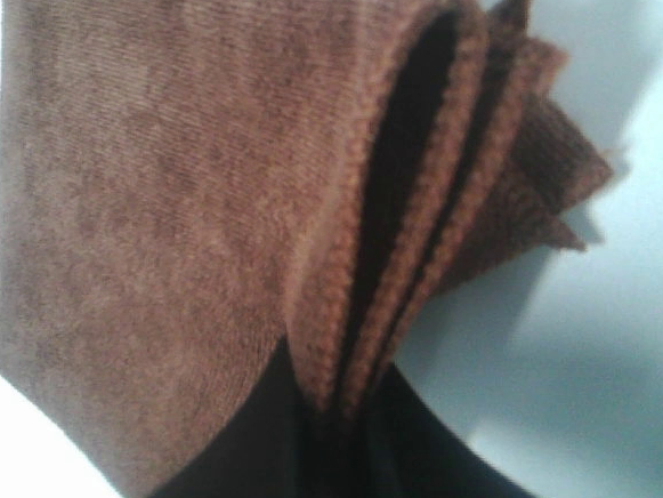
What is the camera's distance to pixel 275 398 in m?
0.091

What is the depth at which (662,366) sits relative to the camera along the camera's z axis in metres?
0.091

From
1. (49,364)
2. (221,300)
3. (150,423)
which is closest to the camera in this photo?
(221,300)

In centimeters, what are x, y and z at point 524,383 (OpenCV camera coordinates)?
(3.5, 2.4, 10.5)

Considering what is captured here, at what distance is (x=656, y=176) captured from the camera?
8.8 centimetres

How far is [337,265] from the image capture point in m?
0.087

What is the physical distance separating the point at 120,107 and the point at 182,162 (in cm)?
2.2

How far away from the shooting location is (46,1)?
13.3 centimetres

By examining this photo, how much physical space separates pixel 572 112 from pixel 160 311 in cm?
9.8

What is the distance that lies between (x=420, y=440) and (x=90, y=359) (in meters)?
0.110

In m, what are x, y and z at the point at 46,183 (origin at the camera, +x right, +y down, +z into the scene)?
(-0.076, -0.018, 0.152)

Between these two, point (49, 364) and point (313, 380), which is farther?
point (49, 364)

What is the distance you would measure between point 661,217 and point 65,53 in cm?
12.9

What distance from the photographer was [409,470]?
7.2 cm

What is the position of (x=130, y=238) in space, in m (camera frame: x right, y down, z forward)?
(-0.049, -0.003, 0.137)

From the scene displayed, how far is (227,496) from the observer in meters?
0.066

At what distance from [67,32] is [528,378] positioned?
4.89 inches

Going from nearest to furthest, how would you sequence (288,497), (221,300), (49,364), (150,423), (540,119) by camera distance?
(288,497)
(540,119)
(221,300)
(150,423)
(49,364)

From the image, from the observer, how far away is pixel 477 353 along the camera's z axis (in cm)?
10.9

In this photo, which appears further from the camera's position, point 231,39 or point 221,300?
point 221,300

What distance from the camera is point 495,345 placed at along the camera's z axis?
0.349 ft

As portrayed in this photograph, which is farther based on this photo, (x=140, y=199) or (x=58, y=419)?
(x=58, y=419)

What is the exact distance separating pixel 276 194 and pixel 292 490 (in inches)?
2.10
